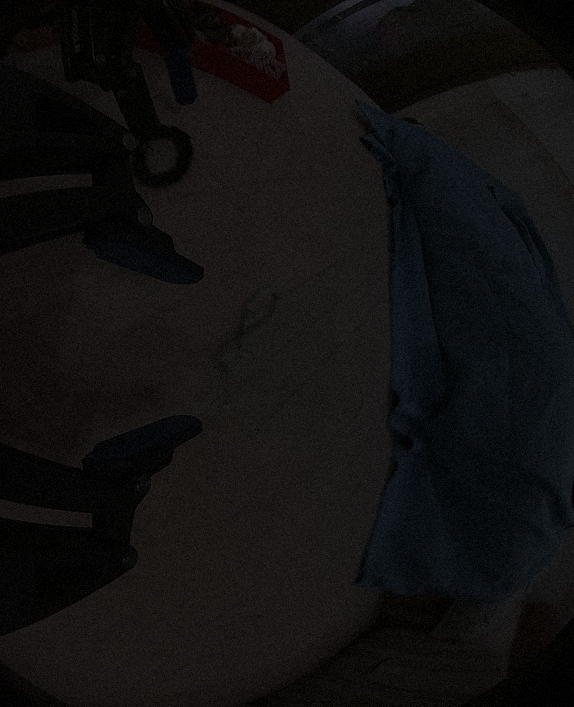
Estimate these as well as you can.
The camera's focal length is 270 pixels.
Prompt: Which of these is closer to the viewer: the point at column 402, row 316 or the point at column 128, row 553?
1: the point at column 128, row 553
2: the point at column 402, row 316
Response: 1

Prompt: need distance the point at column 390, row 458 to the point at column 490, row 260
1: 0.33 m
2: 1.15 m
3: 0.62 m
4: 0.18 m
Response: 1

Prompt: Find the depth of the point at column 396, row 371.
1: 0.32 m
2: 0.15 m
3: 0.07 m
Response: 1

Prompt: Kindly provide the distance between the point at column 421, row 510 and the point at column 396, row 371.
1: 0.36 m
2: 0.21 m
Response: 2

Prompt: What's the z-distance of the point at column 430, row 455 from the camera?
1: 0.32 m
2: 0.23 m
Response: 1

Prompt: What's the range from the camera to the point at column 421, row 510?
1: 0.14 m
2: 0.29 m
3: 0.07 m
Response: 2

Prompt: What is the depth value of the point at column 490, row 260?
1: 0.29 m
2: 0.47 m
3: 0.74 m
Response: 1

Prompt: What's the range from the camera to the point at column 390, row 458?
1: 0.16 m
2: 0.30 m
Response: 2

